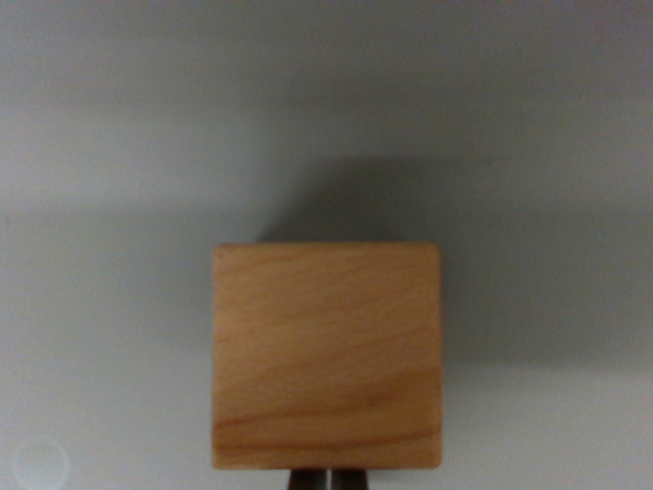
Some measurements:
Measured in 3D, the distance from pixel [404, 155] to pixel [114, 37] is 3.1 inches.
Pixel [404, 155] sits 6.2 inches from the camera.
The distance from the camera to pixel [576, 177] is 6.1 inches.
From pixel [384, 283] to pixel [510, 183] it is 2.3 inches.
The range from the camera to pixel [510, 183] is 6.2 inches.
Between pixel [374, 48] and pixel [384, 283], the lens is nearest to pixel [384, 283].
